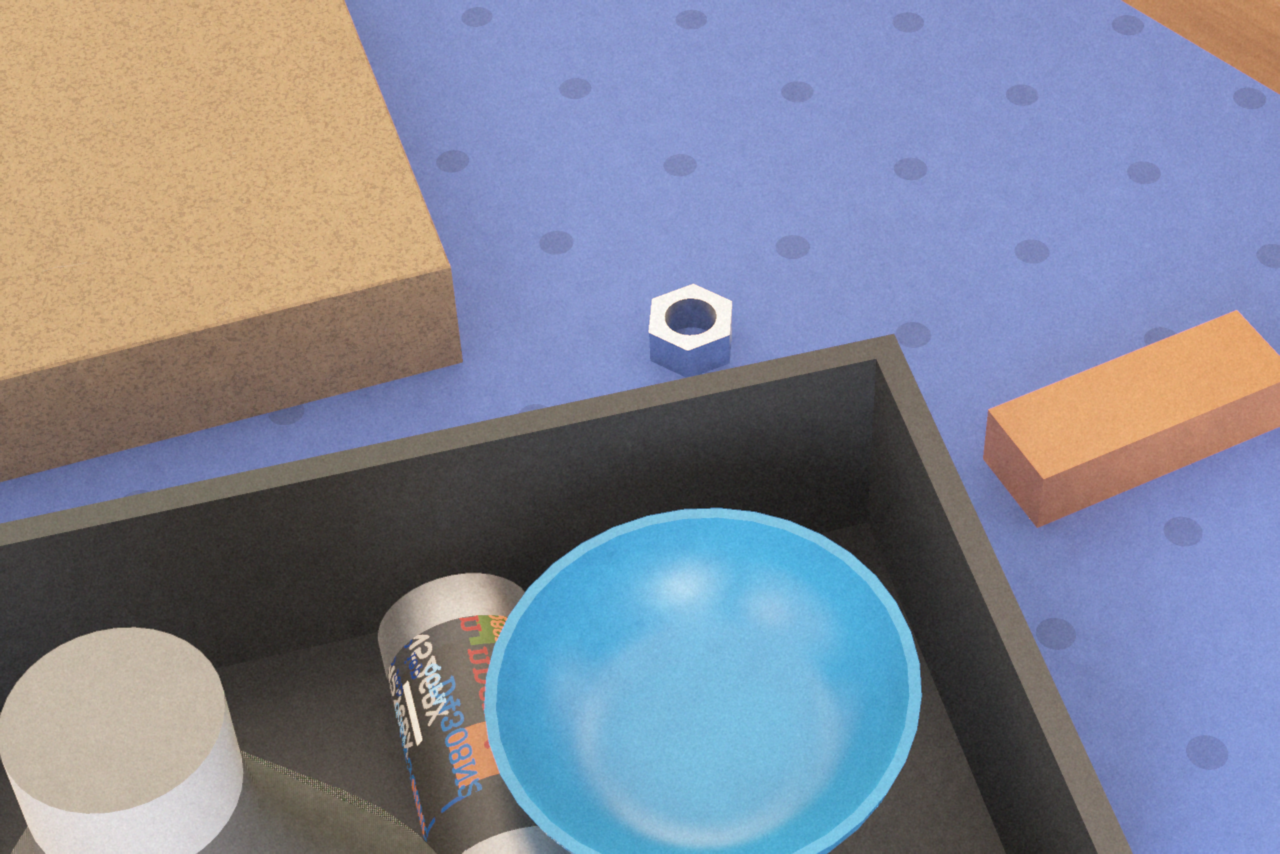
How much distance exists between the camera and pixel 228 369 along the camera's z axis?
0.77 m

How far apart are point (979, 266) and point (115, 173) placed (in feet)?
0.94

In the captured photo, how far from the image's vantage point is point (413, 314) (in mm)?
774

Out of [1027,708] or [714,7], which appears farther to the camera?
[714,7]

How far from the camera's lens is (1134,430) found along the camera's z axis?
738mm

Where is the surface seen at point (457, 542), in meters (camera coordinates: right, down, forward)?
(-0.052, 0.033, 0.701)

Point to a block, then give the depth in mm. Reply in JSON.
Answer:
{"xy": [1134, 418], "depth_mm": 741}

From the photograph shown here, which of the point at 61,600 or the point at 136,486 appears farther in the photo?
the point at 136,486

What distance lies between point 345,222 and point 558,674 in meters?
0.19

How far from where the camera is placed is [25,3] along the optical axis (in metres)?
0.86

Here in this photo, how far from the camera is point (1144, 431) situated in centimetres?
73.8

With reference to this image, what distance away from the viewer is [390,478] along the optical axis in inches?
26.56

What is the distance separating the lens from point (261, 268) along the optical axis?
76.6 cm

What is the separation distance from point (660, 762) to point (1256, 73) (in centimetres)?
51.0

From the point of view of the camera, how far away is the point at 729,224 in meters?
0.84

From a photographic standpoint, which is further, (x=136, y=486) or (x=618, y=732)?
(x=136, y=486)

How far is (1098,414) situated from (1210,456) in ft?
0.14

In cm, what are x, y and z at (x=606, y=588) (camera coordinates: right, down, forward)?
(-0.9, 4.3, 66.1)
